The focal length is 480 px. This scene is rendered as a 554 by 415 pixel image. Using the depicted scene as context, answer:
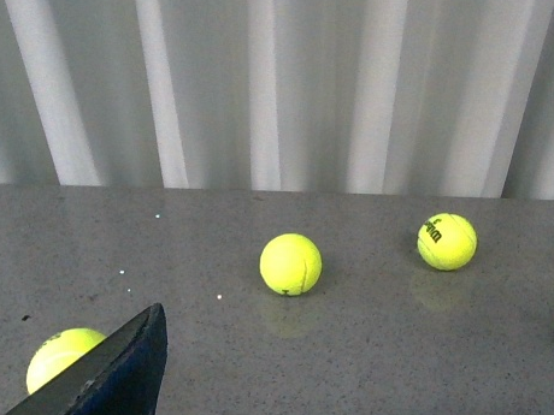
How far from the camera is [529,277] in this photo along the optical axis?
55.8 centimetres

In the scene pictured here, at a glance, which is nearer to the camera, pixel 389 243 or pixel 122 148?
pixel 389 243

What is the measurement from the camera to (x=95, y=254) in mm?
596

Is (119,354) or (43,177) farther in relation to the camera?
(43,177)

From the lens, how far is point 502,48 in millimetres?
620

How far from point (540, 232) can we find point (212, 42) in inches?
20.66

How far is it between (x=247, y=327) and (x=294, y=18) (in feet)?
1.27

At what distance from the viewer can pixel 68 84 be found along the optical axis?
667 mm

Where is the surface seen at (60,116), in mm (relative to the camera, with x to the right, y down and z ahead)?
(-296, -125, 687)

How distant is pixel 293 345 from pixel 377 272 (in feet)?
0.52

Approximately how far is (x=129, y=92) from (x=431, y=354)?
0.53m

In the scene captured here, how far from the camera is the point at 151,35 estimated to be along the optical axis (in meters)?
0.62

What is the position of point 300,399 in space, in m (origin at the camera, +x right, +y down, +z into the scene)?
(0.020, 0.166, 0.406)

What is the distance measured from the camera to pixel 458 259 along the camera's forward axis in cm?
53.9

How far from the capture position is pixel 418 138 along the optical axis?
2.310ft

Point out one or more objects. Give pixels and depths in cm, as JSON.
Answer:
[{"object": "white corrugated wall", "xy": [316, 49], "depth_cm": 64.7}]

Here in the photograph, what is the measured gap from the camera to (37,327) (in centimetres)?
48.5

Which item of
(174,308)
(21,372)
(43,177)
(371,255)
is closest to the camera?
(21,372)
